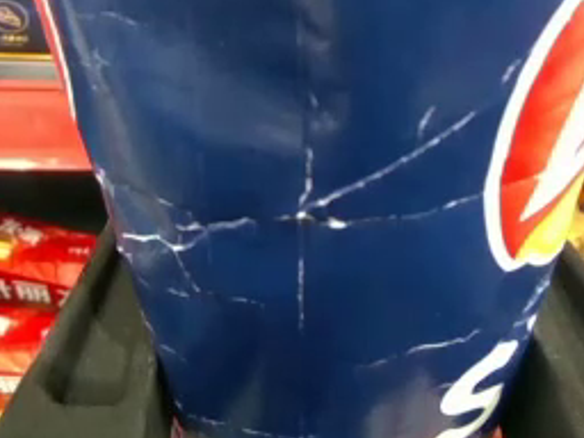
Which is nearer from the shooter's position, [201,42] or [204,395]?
[201,42]

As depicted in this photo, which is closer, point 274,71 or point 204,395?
point 274,71

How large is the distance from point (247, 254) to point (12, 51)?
273 millimetres

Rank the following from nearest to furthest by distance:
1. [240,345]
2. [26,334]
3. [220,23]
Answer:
[220,23] < [240,345] < [26,334]

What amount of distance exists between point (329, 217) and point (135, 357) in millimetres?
37

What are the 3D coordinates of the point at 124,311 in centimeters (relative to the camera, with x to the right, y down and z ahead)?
(-2.1, 1.2, 9.4)

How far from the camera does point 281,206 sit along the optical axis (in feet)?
0.199

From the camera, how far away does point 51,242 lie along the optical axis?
612 millimetres

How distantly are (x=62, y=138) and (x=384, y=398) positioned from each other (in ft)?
0.934

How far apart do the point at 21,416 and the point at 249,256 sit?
0.033 m

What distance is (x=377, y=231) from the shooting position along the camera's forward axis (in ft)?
0.205

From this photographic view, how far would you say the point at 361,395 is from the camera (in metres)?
0.078

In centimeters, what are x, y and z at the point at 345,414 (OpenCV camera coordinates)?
(0.6, 2.1, 8.0)

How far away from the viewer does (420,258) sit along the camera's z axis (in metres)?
0.065

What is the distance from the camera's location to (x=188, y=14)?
5.1cm

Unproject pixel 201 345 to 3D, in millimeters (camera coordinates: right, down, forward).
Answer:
(-9, 13, 77)

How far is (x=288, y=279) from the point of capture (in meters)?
0.067

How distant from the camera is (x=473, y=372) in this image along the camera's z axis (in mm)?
81

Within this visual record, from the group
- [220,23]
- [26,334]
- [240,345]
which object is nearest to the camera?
[220,23]

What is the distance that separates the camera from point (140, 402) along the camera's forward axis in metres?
0.080
